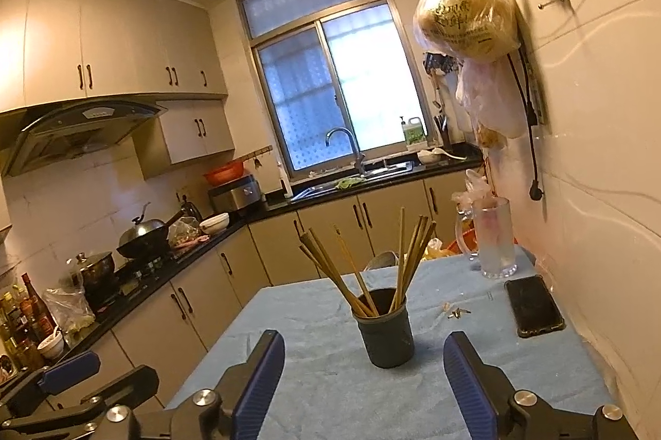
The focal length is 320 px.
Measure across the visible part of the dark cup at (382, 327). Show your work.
True span ≈ 12.3 cm
Edge pixels: (376, 289), (390, 367)
Span in the image = √((390 − 376)² + (367 − 289)²) = 79 px
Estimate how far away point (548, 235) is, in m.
0.768
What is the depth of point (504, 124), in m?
0.714
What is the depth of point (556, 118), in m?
0.529
